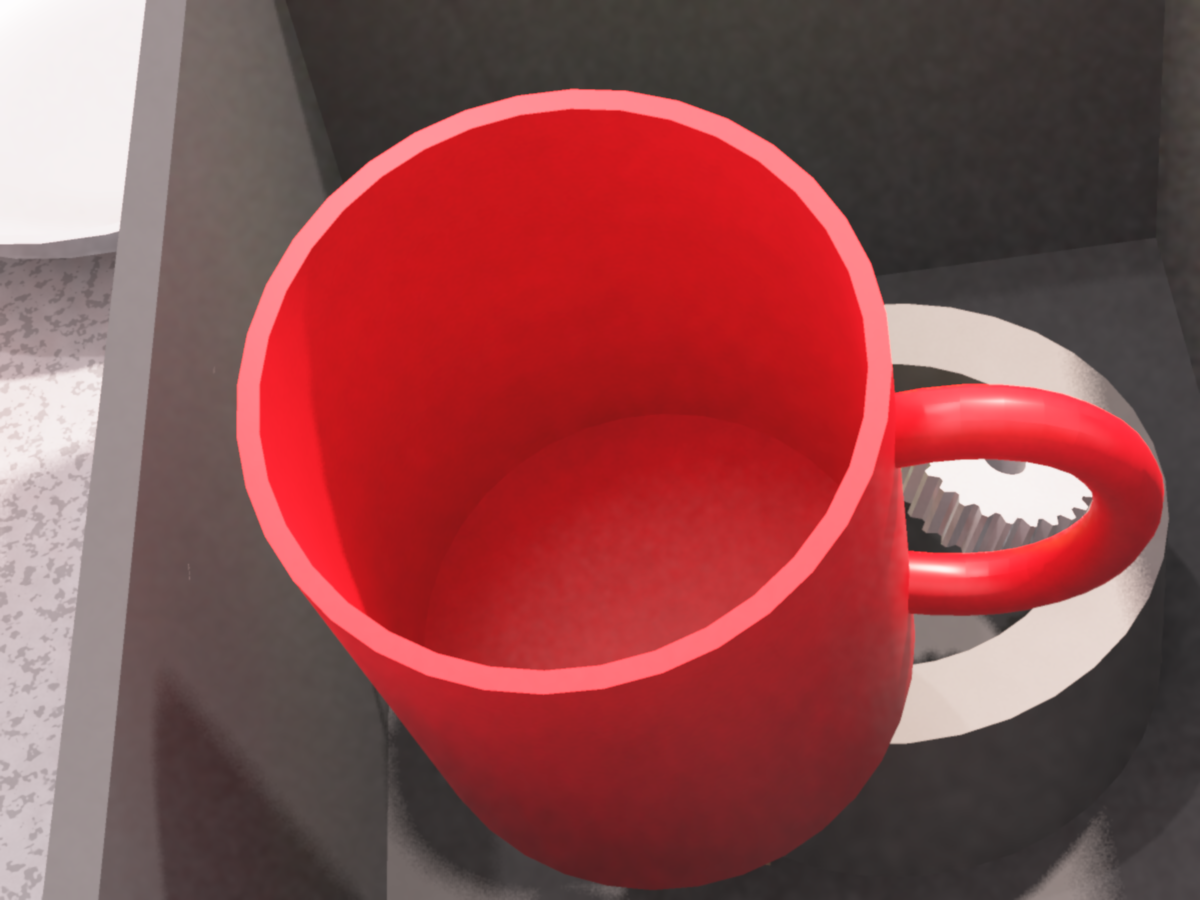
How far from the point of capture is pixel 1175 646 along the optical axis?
1.651ft

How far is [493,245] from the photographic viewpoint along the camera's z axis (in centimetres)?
35.8

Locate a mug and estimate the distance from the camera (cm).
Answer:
(628, 476), 41.8 cm

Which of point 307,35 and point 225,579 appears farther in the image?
point 307,35

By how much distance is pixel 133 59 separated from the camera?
0.676 m

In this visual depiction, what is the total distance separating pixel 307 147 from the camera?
0.514 meters

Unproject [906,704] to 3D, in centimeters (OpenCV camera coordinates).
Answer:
(5.6, 4.7, 44.7)

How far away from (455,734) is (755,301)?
84 mm

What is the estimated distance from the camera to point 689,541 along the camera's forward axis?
1.352 ft

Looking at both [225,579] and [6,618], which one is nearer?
[225,579]

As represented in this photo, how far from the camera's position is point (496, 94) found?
1.752 ft

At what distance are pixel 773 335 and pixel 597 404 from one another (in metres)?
0.050

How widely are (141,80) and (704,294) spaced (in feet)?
0.347

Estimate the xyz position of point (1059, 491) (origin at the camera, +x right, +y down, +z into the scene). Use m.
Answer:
(0.087, 0.008, 0.458)

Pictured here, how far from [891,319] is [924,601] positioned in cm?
14.2

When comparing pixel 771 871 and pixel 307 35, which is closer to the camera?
pixel 771 871

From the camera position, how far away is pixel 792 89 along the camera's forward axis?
0.537 m

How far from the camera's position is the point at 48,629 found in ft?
1.818
